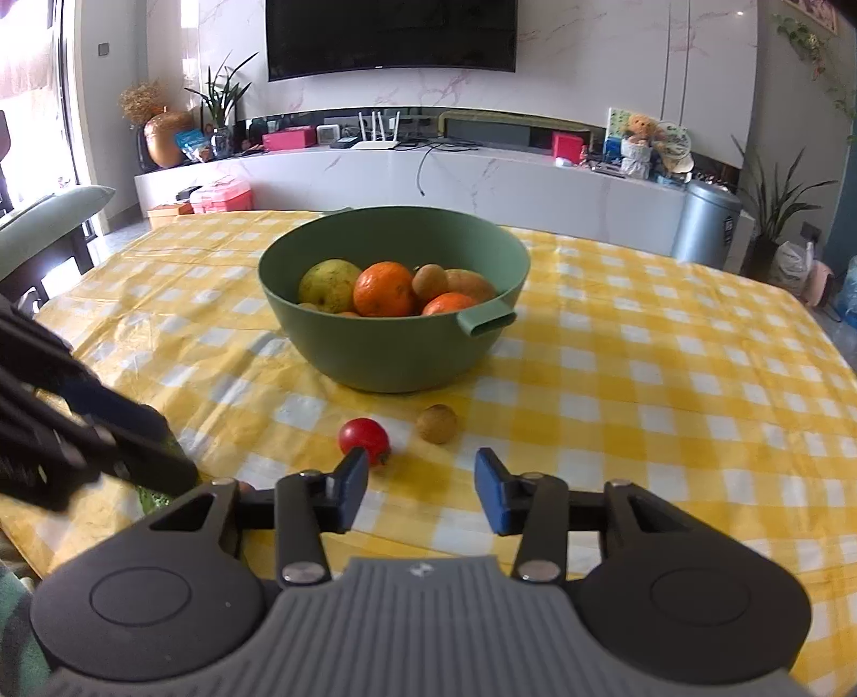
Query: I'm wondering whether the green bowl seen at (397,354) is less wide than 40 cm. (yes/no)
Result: yes
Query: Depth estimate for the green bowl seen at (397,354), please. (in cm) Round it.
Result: 23
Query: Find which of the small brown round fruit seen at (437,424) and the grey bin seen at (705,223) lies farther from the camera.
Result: grey bin
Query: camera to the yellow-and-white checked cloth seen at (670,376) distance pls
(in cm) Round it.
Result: 29
